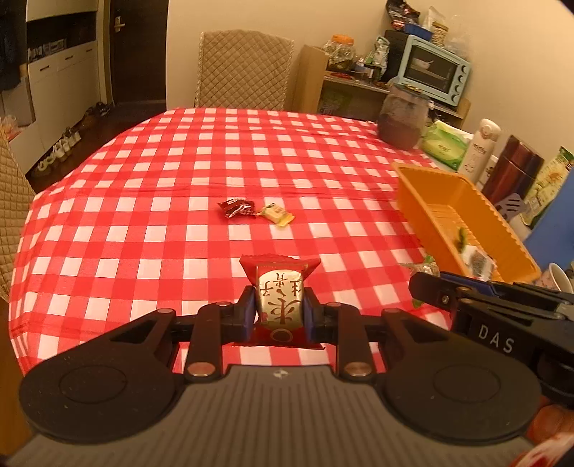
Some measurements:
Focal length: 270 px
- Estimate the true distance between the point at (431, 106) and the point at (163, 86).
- The distance is about 2653 mm.
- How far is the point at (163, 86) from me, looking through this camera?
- About 2486 mm from the camera.
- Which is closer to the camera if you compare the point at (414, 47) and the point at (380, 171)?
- Looks like the point at (380, 171).
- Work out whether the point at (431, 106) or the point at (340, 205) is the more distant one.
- The point at (431, 106) is further.
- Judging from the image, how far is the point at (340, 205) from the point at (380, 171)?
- About 179 mm apart.
